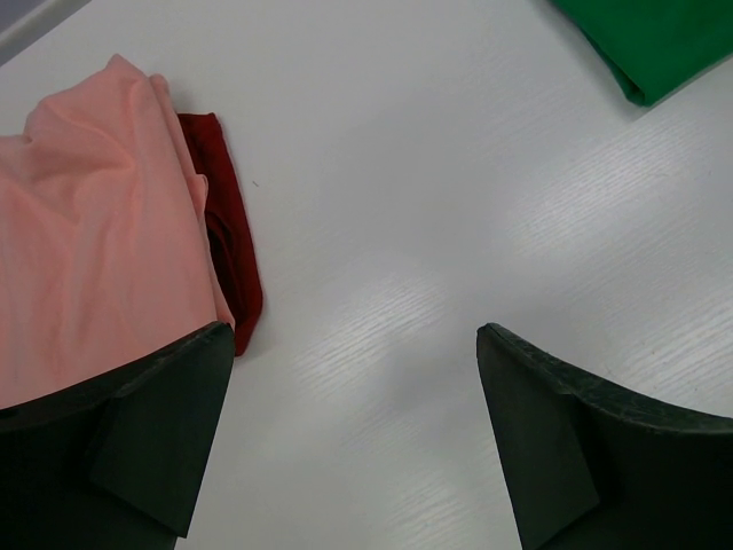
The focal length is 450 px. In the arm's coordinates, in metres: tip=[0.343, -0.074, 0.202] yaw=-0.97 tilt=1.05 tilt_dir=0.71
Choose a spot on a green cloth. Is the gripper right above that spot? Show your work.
Green cloth: pixel (655, 42)
Where the gripper would land: (408, 340)
Gap right in the picture ~ 0.179 m
Gap up in the picture ~ 0.205 m
Picture right, in the arm's axes = (cos(yaw), sin(yaw)) = (cos(-0.97), sin(-0.97)) = (0.565, -0.825)
Picture up, in the arm's axes = (-sin(yaw), cos(yaw)) = (0.825, 0.565)
Move = gap right * picture right + gap up * picture up = 0.179 * (0.565, -0.825) + 0.205 * (0.825, 0.565) = (0.270, -0.032) m
New position = tip + move = (0.343, -0.074) + (0.270, -0.032) = (0.613, -0.106) m
Distance to move = sqrt(0.270**2 + (-0.032)**2) = 0.272 m
Lined up (within 0.02 m)? 0.272 >= 0.02, so no
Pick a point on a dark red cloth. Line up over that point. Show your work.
Dark red cloth: pixel (230, 240)
Where the gripper would land: (408, 340)
Gap right in the picture ~ -0.135 m
Gap up in the picture ~ 0.078 m
Picture right, in the arm's axes = (cos(yaw), sin(yaw)) = (cos(-0.97), sin(-0.97)) = (0.565, -0.825)
Picture up, in the arm's axes = (-sin(yaw), cos(yaw)) = (0.825, 0.565)
Move = gap right * picture right + gap up * picture up = -0.135 * (0.565, -0.825) + 0.078 * (0.825, 0.565) = (-0.012, 0.155) m
New position = tip + move = (0.343, -0.074) + (-0.012, 0.155) = (0.331, 0.081) m
Distance to move = sqrt((-0.012)**2 + 0.155**2) = 0.155 m
Already lined up (within 0.02 m)? 0.155 >= 0.02, so no
